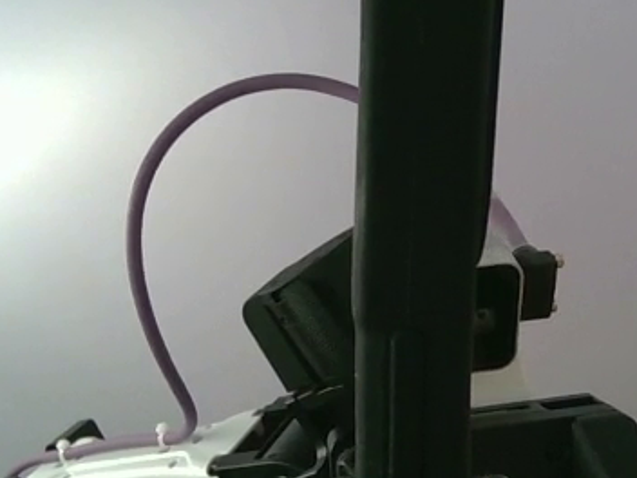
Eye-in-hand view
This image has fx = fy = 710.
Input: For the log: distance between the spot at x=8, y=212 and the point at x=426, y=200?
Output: 84.4 cm
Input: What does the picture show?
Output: A purple cable loops behind a dark upright bar, with black equipment and a white part below, against a pale background.
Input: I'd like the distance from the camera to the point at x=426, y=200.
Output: 6.5 cm
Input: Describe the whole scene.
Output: A dark upright bar stands in front of black boxy equipment, and a purple cable arches behind it. At the lower left, the cable runs along a white part and is held by white ties. The background is plain and pale, with a bright glow at the left.
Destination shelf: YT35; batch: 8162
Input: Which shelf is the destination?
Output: The destination shelf is YT35.
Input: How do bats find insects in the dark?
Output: Many bats use echolocation, making calls and listening for the echoes.
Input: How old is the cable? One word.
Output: Unknown
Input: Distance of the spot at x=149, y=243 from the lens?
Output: 81.7 cm
